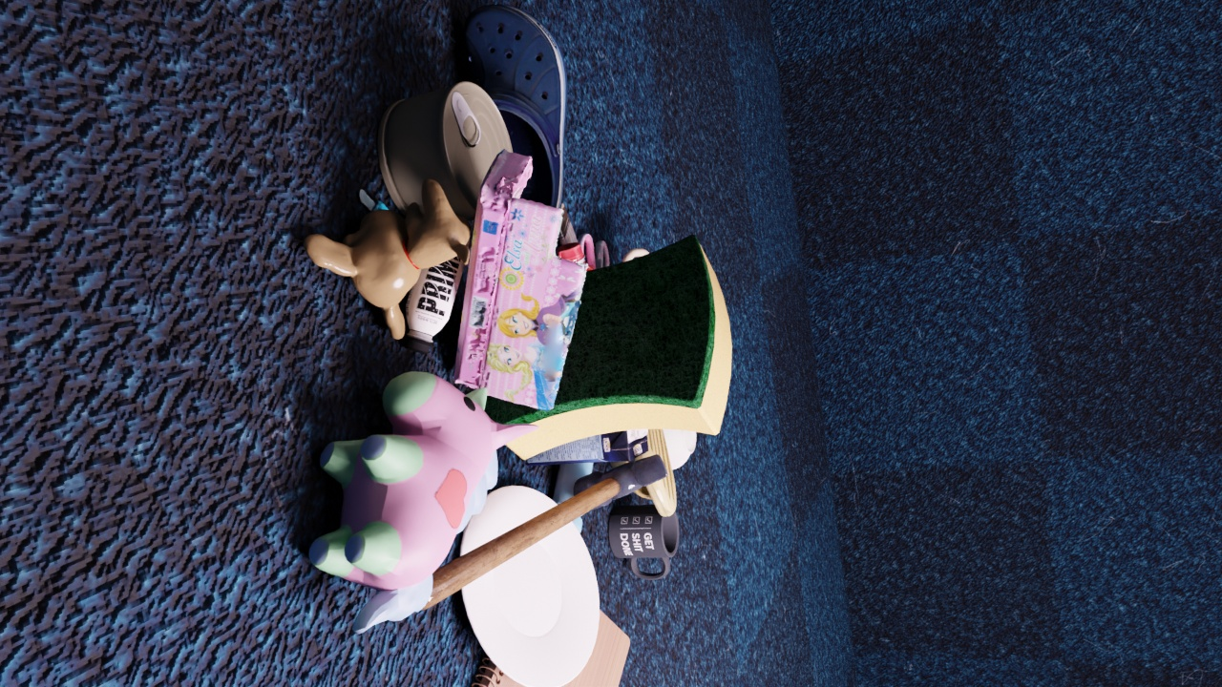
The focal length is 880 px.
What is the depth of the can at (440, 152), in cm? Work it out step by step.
Edge pixels: (465, 81), (465, 221)
Actual span ≈ 13.3 cm
Span in the image = 221 - 81 = 140 px
Distance from the camera = focal length * actual span / span in the image = 880 * 13.3 / 140 = 83.6 cm
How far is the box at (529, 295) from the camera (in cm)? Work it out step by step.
Edge pixels: (531, 160), (488, 393)
Actual span ≈ 22.1 cm
Span in the image = sqrt((531 - 488)^2 + (393 - 160)^2) = 237 px
Distance from the camera = focal length * actual span / span in the image = 880 * 22.1 / 237 = 82.1 cm
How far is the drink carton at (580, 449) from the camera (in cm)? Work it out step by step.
Edge pixels: (526, 460), (648, 446)
Actual span ≈ 13.8 cm
Span in the image = sqrt((648 - 526)^2 + (460 - 446)^2) = 123 px
Distance from the camera = focal length * actual span / span in the image = 880 * 13.8 / 123 = 98.7 cm
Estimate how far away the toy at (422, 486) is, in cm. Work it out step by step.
Edge pixels: (488, 415), (354, 631)
Actual span ≈ 20.9 cm
Span in the image = sqrt((488 - 354)^2 + (631 - 415)^2) = 254 px
Distance from the camera = focal length * actual span / span in the image = 880 * 20.9 / 254 = 72.4 cm
